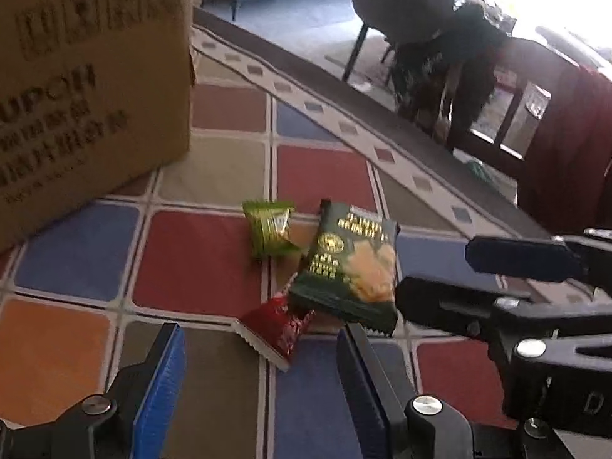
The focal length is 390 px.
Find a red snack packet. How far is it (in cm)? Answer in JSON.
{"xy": [274, 327], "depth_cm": 17.5}
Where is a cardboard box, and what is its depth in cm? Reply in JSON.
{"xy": [16, 86], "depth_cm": 13.8}
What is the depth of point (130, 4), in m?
0.150
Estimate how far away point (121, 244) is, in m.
0.213
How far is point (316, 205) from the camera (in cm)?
24.5
